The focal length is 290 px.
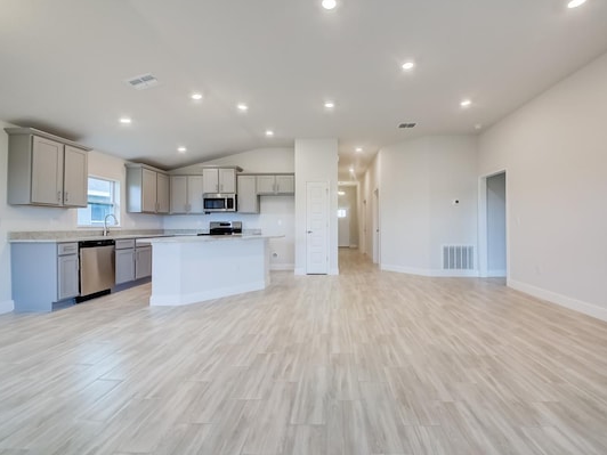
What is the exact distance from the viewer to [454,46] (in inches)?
118

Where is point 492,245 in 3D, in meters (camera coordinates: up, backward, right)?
(-0.38, -5.88, 3.99)

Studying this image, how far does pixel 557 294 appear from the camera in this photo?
3.79m

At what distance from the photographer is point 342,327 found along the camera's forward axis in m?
3.13

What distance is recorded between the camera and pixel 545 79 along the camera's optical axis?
3617 millimetres

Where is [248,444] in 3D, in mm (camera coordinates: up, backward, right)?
(-1084, -1492, -270)

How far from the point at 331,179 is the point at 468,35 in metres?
3.84

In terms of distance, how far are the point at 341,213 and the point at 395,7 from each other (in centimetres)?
1140

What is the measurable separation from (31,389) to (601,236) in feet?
17.8

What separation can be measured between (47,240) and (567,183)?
698 centimetres

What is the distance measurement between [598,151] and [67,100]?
6569mm

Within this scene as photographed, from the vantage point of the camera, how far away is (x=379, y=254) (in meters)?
7.73

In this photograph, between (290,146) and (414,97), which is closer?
(414,97)

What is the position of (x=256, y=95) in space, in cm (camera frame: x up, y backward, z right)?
(196, -433, -68)

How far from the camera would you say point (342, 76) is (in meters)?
3.73

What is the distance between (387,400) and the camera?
70.6 inches

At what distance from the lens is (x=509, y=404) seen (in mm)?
1698

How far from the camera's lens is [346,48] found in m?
3.12

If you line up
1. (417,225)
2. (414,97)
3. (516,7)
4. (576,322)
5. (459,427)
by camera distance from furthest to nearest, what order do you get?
(417,225)
(414,97)
(576,322)
(516,7)
(459,427)

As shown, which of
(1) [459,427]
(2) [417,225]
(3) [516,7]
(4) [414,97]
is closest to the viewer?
(1) [459,427]

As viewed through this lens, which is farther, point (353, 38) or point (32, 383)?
point (353, 38)

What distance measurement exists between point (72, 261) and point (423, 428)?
484 centimetres

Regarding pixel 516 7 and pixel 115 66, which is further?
pixel 115 66
